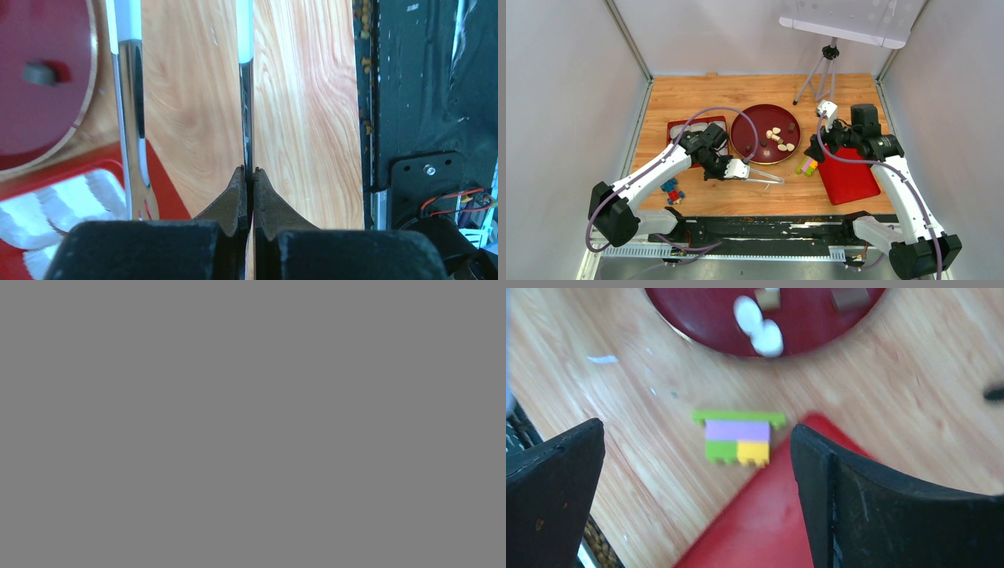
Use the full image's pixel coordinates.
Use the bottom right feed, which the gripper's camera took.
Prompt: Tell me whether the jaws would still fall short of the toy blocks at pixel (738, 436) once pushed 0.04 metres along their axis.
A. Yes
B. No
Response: A.

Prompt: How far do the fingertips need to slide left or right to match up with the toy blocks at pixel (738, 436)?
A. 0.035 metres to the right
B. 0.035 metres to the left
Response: A.

